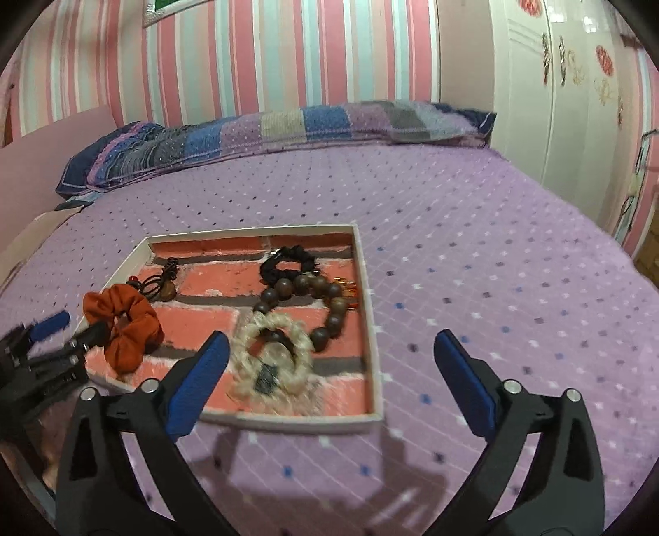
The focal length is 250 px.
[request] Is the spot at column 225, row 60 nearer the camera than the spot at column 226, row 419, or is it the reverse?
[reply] the spot at column 226, row 419
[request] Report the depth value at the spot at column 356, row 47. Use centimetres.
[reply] 109.0 cm
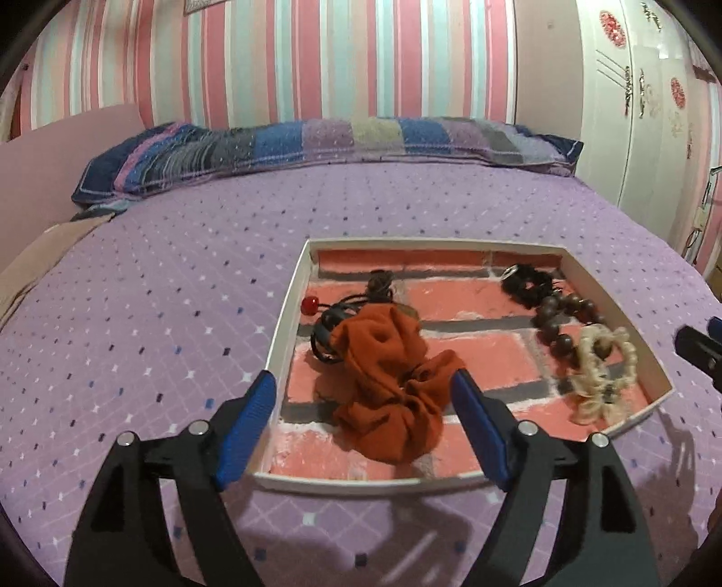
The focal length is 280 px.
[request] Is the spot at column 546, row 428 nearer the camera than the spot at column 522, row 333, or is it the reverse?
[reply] the spot at column 546, row 428
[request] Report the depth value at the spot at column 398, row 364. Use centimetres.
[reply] 14.0 cm
